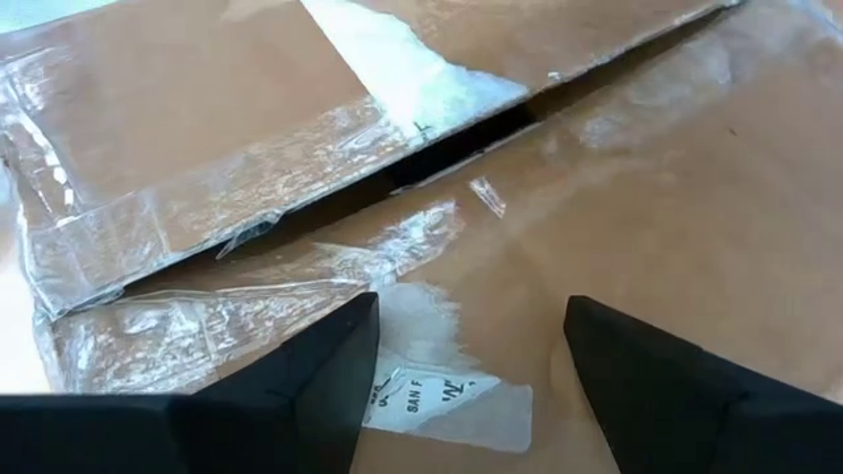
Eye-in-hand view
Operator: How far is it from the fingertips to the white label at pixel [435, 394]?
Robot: 21 mm
